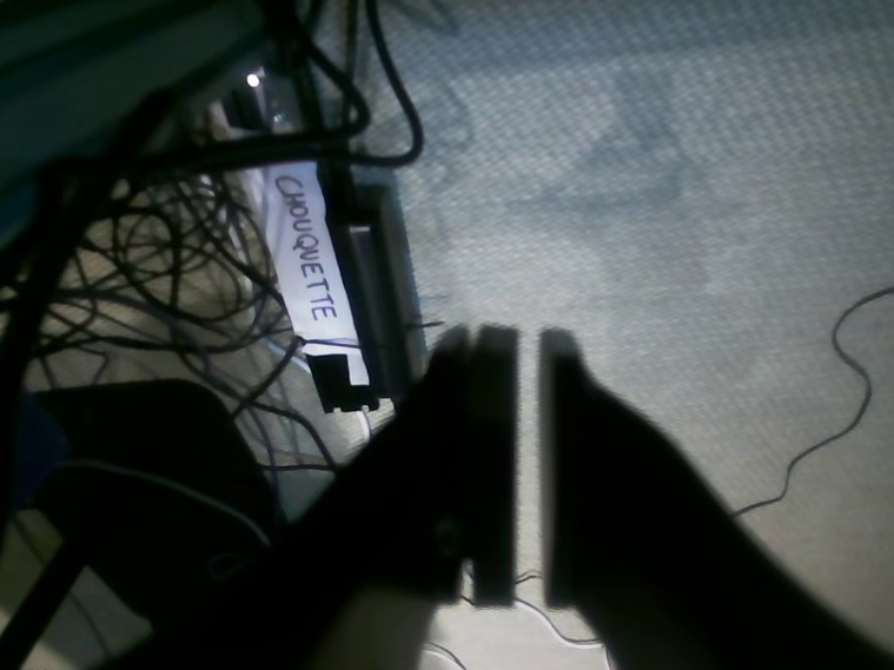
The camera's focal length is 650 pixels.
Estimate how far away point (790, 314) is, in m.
0.666
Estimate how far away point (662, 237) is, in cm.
61.2
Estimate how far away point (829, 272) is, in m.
0.637
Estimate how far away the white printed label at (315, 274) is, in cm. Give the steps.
Actual span: about 5.8 cm
Edges: (280, 284), (339, 269)
Span in pixels = sqrt((339 - 280)^2 + (284 - 269)^2) = 61 px
Distance from the camera = focal length * actual span / span in pixels = 650 * 5.8 / 61 = 61.8 cm
